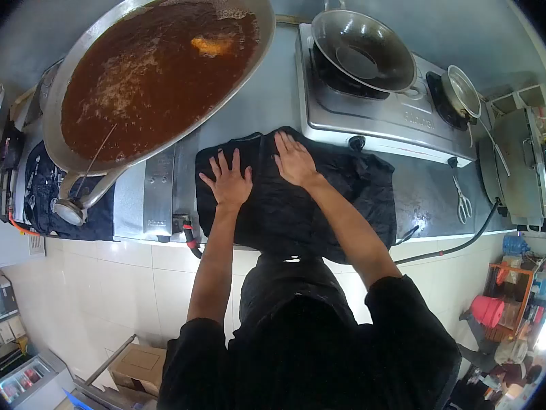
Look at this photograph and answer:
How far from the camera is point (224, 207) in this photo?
1.528 feet

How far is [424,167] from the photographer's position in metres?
0.592

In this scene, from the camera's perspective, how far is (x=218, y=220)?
450 mm

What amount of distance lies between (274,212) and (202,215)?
7.29 inches

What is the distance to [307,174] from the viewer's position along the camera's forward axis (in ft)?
1.531

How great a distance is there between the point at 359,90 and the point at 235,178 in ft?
1.277

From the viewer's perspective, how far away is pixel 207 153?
544 mm

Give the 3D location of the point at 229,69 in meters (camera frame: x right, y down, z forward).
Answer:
(-0.070, -0.223, 0.289)

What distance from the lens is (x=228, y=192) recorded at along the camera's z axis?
1.586ft

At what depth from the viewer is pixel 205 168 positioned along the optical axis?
0.535m

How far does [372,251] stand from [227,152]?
1.378 ft

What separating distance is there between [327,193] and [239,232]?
9.76 inches

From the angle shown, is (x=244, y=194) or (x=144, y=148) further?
(x=244, y=194)

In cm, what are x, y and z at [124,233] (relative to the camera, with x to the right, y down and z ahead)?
(-44.3, 8.4, 50.9)

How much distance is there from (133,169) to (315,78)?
570 millimetres

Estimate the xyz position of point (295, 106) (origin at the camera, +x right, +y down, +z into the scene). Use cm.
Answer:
(6.7, -28.1, 55.6)

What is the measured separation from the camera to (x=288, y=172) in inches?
19.22

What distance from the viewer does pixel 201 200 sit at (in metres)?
0.525

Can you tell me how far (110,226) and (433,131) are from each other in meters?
1.039
